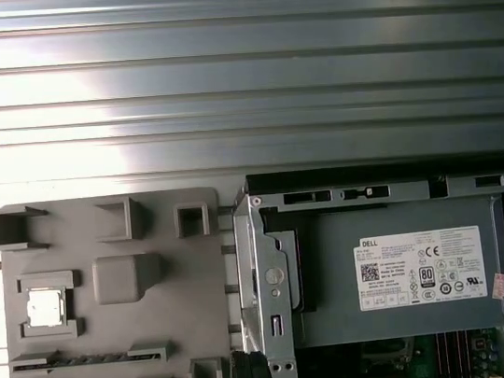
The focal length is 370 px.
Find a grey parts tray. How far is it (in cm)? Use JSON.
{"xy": [114, 279], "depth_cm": 22.7}
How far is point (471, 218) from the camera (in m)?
0.219
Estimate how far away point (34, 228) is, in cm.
36.6
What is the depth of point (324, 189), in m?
0.209
